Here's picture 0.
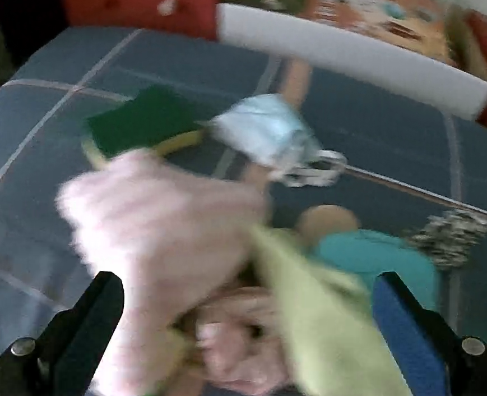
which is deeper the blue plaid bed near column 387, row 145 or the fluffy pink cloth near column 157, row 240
the blue plaid bed
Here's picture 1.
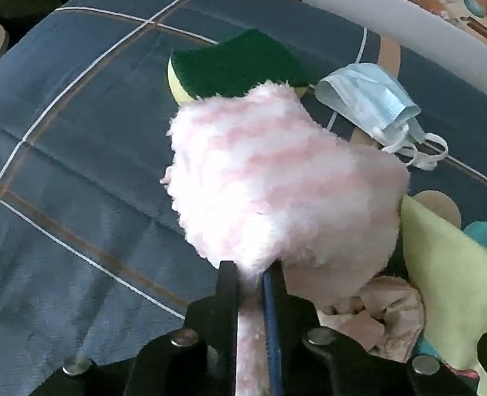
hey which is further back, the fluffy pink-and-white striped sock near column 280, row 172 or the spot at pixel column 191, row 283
the spot at pixel column 191, row 283
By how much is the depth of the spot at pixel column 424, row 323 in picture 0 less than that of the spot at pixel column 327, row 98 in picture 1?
7.6 inches
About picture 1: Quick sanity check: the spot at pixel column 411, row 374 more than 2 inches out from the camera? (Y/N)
Y
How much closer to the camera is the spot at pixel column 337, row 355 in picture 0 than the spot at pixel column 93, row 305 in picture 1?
1.4 inches
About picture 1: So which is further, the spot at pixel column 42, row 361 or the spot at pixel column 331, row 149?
the spot at pixel column 42, row 361
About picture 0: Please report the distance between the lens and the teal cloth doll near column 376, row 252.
7.3 inches
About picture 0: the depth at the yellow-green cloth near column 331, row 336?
6.1 inches
